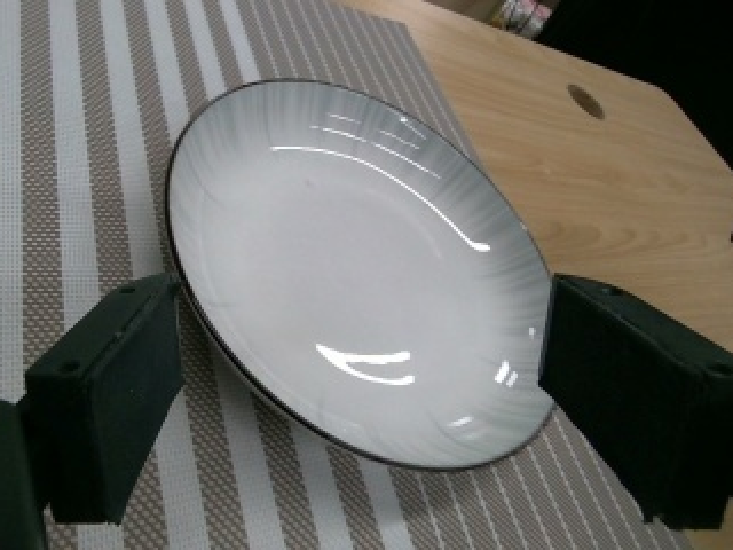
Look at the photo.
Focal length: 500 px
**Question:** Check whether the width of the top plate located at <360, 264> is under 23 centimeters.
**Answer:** yes

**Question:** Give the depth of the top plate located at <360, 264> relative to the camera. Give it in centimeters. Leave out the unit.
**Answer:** 22.6

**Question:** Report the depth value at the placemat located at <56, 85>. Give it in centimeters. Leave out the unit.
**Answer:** 20.5

